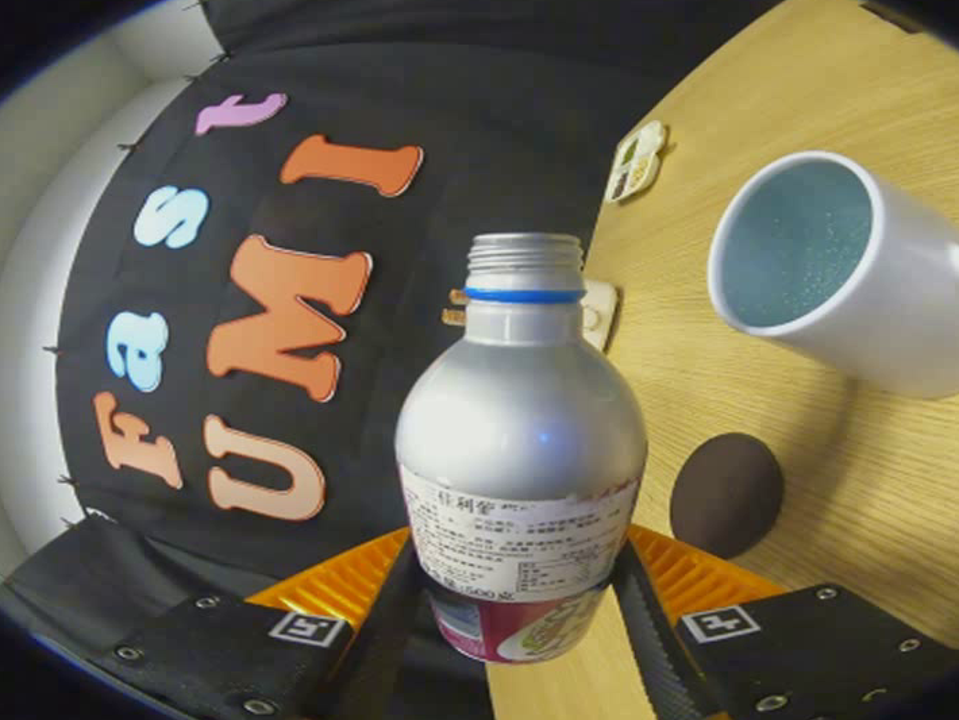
Query: The bottle width?
Result: 6.0 centimetres
Query: Does the round dark coaster or the bottle sit farther from the camera?
Result: the round dark coaster
